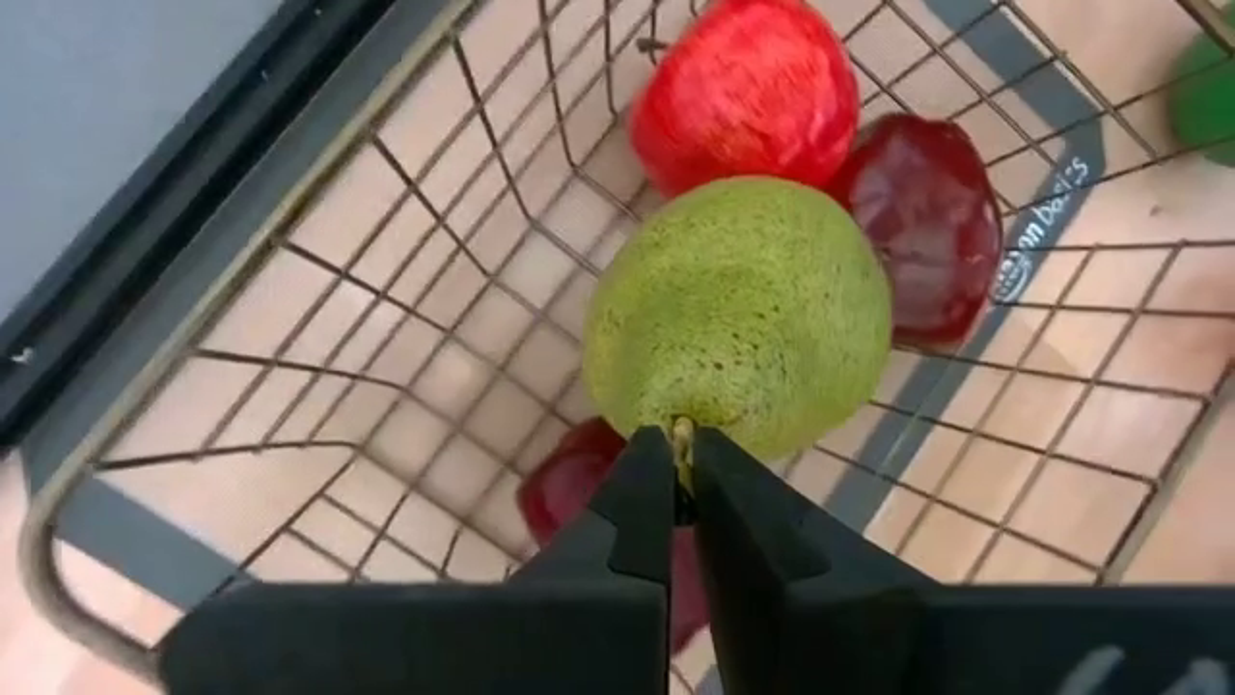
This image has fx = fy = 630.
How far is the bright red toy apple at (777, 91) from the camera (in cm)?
21.4
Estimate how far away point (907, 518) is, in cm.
29.0
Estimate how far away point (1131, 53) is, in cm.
31.0
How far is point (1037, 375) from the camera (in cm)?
30.2
